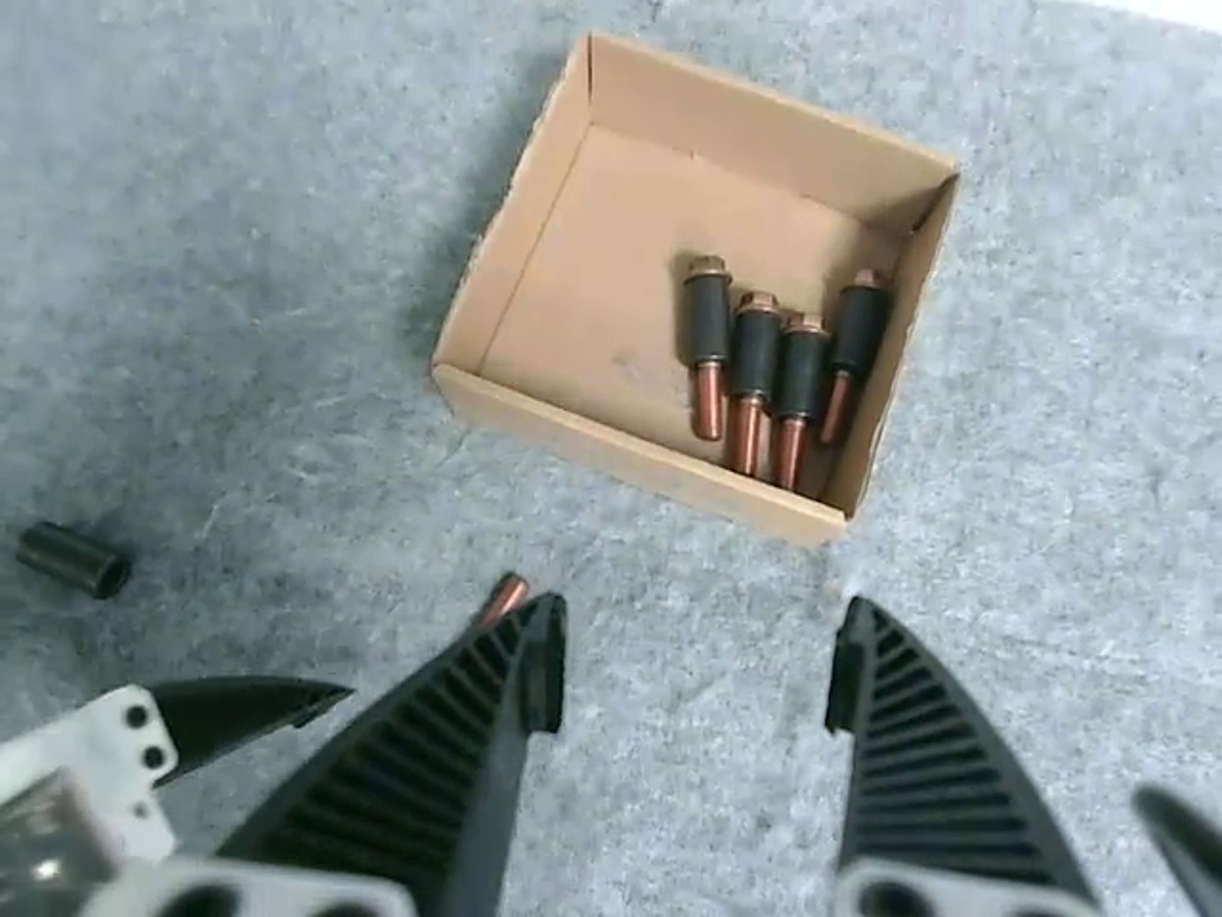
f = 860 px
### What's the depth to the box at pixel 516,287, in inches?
14.1 inches

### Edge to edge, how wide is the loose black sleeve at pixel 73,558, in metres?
0.019 metres

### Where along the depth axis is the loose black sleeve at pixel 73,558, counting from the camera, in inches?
12.3 inches

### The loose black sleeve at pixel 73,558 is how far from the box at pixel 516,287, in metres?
0.194 metres

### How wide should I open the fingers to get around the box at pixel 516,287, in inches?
6.2 inches

